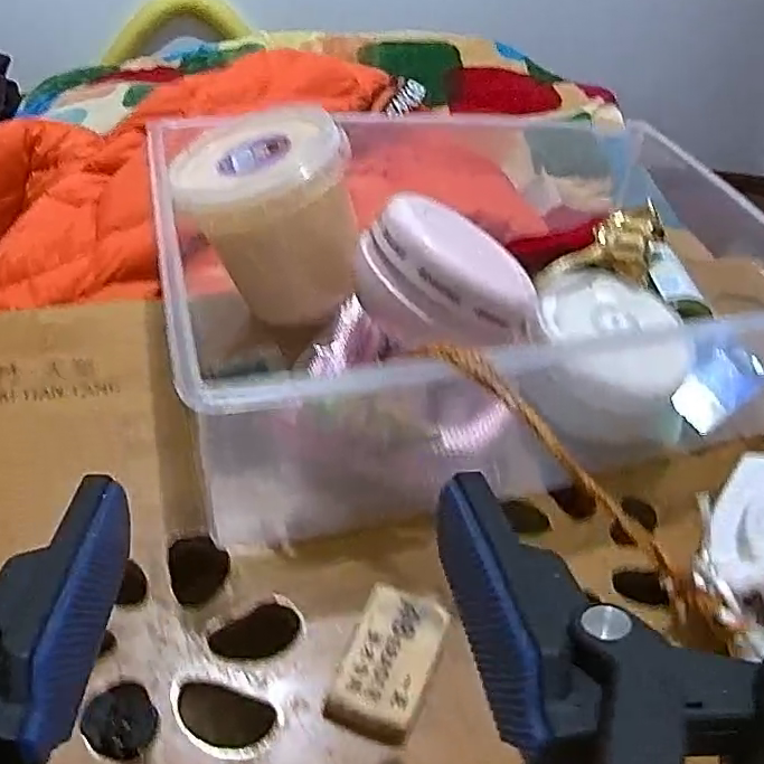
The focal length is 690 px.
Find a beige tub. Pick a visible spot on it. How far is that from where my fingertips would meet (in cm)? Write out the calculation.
Where the fingertips would meet: at (285, 492), depth ≈ 13.1 cm
Beige tub: at (276, 230), depth ≈ 23.1 cm
Ahead = object depth - fingertip depth = 23.1 - 13.1 = 10.0 cm
Right of the fingertips ≈ -0.3 cm
Down from the fingertips ≈ -6.3 cm
Distance = √(ahead² + right² + down²) = √(10.0² + (-0.3)² + (-6.3)²) = 11.8 cm
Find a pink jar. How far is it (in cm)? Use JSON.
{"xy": [450, 275], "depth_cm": 20.0}
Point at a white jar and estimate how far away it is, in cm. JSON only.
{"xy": [606, 337], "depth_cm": 17.8}
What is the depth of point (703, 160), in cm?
212.3
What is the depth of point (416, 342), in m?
0.211
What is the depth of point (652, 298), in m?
0.242
